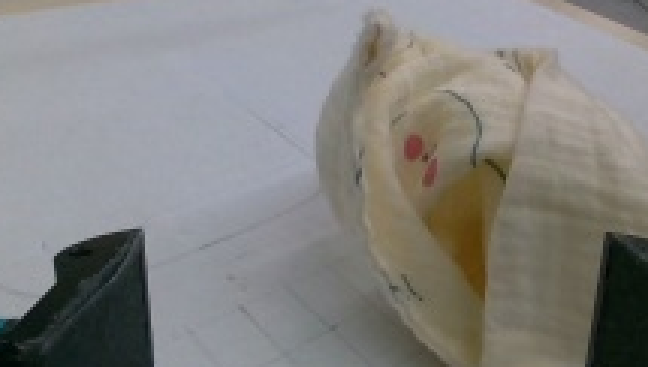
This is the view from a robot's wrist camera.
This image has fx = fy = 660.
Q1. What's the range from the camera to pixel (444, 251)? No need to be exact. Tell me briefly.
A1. From the lens, pixel (444, 251) is about 191 millimetres away.

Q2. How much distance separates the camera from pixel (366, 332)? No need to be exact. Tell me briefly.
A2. In camera coordinates, pixel (366, 332) has a depth of 215 millimetres.

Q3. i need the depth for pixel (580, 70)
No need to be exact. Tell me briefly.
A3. In camera coordinates, pixel (580, 70) has a depth of 442 millimetres.

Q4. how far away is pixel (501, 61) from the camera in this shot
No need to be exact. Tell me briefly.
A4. The range from the camera to pixel (501, 61) is 215 millimetres.

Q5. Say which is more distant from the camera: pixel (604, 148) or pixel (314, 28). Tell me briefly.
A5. Looking at pixel (604, 148) and pixel (314, 28), the one further back is pixel (314, 28).

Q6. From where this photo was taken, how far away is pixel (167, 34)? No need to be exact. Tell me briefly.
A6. The range from the camera to pixel (167, 34) is 388 millimetres.

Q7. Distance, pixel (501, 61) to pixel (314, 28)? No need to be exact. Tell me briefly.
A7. The vector from pixel (501, 61) to pixel (314, 28) has a length of 231 millimetres.

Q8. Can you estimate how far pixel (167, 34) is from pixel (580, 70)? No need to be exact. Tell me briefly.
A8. The Euclidean distance from pixel (580, 70) to pixel (167, 34) measures 266 millimetres.

